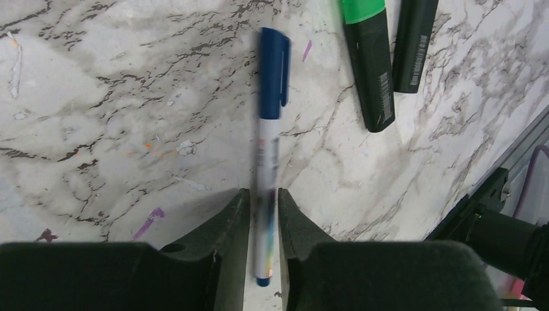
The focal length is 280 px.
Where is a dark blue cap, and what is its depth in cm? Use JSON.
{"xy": [275, 41], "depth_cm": 13.0}
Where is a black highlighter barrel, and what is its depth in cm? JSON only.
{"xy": [420, 16], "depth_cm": 18.0}
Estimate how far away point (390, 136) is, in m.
0.216
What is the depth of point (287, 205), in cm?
11.5
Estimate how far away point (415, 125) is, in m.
0.233
